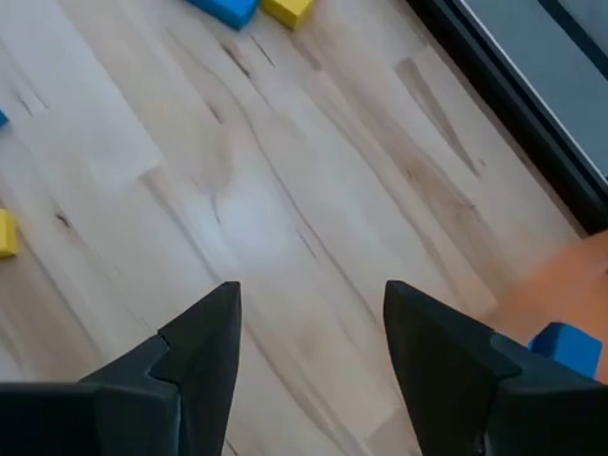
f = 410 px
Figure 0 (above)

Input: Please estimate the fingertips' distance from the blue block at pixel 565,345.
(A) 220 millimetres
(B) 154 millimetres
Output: A
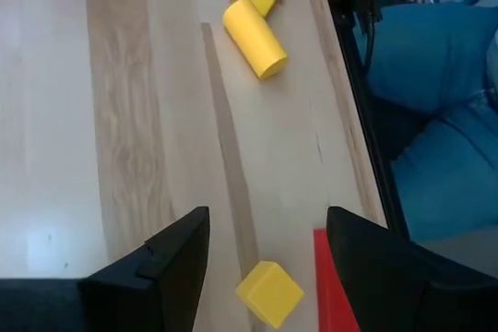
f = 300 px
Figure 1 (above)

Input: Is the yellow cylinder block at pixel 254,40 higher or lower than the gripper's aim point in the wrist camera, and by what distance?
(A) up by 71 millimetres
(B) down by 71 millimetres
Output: A
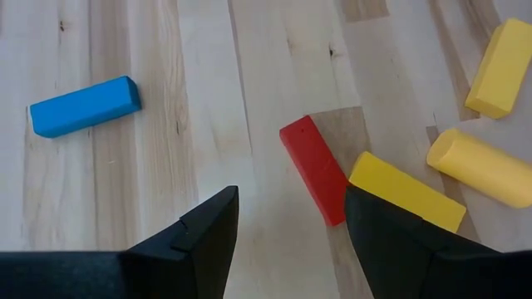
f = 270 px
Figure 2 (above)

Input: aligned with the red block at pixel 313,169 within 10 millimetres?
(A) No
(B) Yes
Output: A
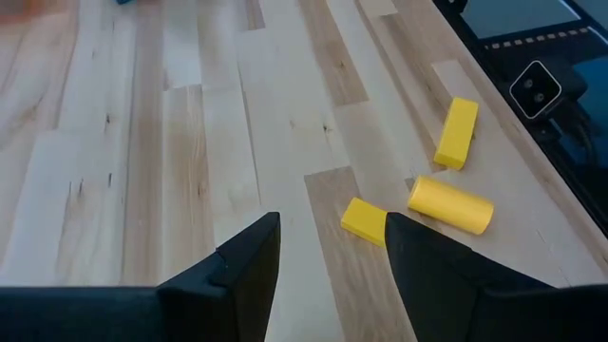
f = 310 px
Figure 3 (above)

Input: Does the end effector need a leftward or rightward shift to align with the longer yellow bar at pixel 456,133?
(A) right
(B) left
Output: A
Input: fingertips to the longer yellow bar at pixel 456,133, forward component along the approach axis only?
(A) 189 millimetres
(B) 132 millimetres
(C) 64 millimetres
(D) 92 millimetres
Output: A
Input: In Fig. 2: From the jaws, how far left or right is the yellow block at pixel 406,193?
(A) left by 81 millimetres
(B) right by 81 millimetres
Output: B
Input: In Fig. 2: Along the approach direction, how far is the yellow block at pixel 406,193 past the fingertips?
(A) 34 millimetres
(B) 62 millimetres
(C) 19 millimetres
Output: B
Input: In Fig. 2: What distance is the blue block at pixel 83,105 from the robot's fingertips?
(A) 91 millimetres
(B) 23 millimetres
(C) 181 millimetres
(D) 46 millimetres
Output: C
